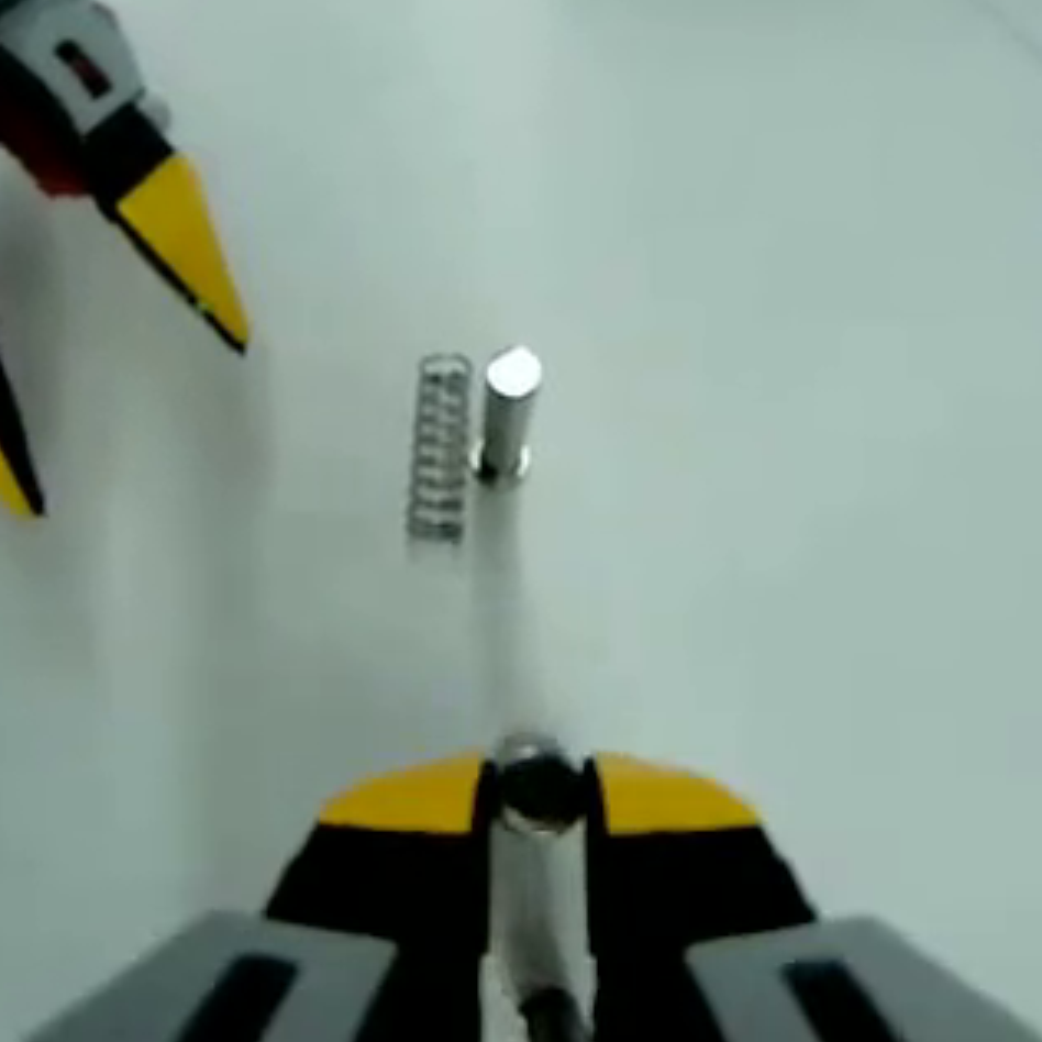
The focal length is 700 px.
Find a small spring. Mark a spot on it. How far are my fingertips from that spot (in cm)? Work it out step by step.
Where the fingertips would meet: pixel (563, 748), depth: about 12.5 cm
Small spring: pixel (440, 476), depth: about 19.1 cm
Ahead = object depth - fingertip depth = 19.1 - 12.5 = 6.6 cm
Right of the fingertips: about -3.2 cm
Down from the fingertips: about -4.9 cm
Distance = sqrt(ahead^2 + right^2 + down^2) = sqrt(6.6^2 + (-3.2)^2 + (-4.9)^2) = 8.8 cm
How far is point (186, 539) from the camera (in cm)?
18.0
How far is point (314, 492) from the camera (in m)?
0.190
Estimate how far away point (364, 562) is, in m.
0.184
